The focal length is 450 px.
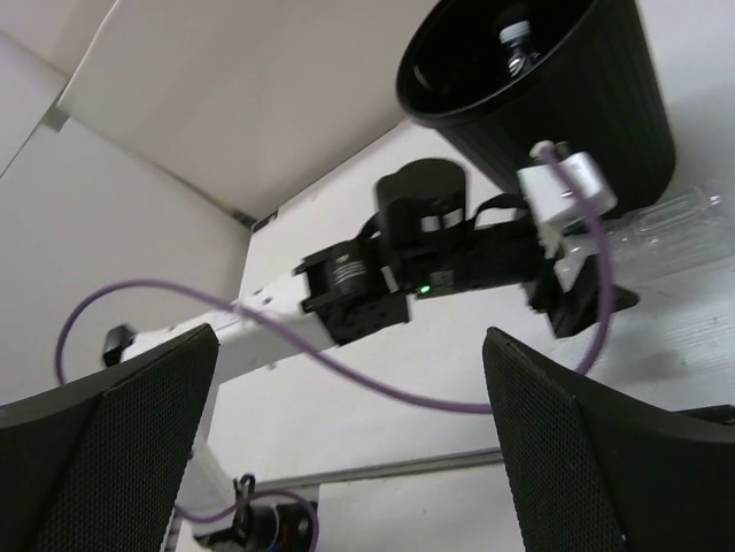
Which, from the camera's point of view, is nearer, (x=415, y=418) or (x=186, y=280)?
(x=415, y=418)

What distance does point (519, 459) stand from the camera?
111 millimetres

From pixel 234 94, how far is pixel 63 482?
1.014 metres

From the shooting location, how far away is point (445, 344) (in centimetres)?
64.1

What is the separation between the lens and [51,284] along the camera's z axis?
0.874 m

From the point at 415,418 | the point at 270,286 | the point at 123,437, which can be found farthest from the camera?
the point at 415,418

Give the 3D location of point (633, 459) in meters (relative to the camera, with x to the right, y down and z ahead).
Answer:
(0.038, 0.025, 0.063)

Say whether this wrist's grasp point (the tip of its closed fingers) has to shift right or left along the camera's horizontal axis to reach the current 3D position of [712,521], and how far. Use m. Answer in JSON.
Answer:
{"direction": "right", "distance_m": 0.047}

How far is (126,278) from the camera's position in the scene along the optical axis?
0.995m

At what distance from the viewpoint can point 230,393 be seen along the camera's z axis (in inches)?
38.81

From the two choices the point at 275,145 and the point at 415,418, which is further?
the point at 275,145

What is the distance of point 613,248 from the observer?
51.3 cm

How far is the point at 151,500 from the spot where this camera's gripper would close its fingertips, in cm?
7.2

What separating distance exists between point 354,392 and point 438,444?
0.188 m

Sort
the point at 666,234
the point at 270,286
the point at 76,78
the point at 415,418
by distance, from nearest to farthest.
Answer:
the point at 270,286, the point at 666,234, the point at 415,418, the point at 76,78

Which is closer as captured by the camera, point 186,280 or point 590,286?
point 590,286

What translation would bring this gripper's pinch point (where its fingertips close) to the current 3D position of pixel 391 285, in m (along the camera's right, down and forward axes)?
(0.026, -0.014, 0.226)

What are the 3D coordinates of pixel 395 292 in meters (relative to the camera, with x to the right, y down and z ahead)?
(0.023, 0.008, 0.373)

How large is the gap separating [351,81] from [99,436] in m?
0.951

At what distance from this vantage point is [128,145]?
3.571 ft

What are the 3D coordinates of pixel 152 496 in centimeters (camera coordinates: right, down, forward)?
(-5.1, 5.1, 10.6)

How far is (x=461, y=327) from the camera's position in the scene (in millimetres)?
634

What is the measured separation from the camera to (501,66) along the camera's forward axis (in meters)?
0.556

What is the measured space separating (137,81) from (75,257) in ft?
1.285

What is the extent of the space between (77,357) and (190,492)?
486 mm

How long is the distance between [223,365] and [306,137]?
77.6 centimetres

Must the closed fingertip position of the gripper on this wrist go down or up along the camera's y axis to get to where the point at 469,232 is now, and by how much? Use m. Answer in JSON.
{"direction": "up", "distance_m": 0.059}
